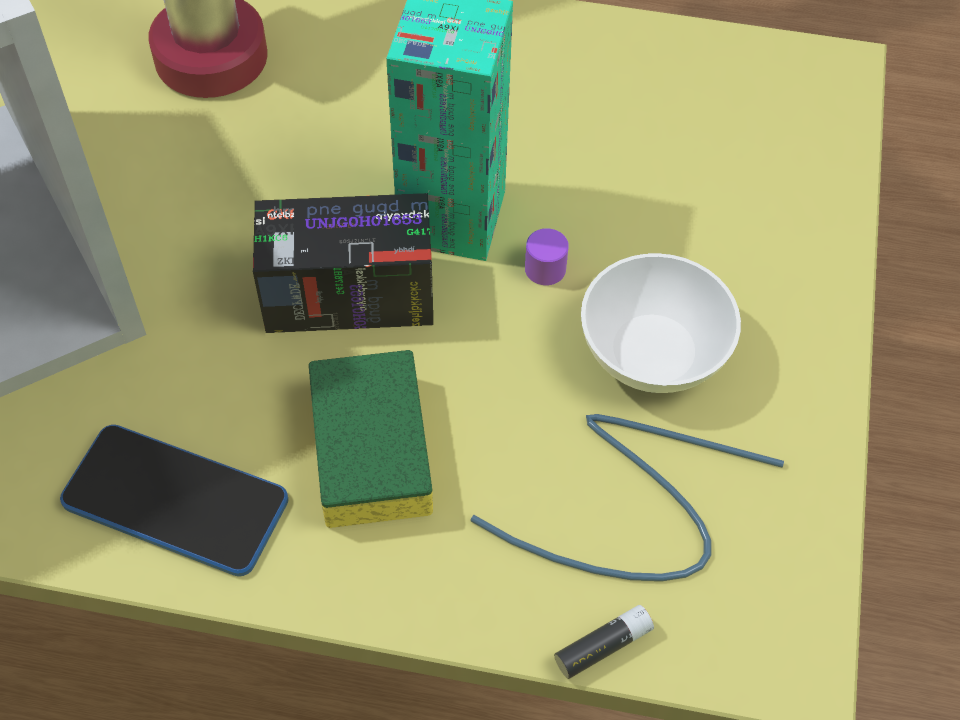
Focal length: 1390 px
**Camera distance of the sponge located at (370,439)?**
About 93.4 cm

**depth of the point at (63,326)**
About 100.5 cm

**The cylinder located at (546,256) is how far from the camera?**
About 102.6 cm

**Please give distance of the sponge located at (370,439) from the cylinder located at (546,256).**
About 20.1 cm

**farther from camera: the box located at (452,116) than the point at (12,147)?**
No

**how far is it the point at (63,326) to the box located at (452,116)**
About 32.4 cm

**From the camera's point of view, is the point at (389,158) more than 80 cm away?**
Yes

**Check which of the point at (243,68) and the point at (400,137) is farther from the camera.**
The point at (243,68)

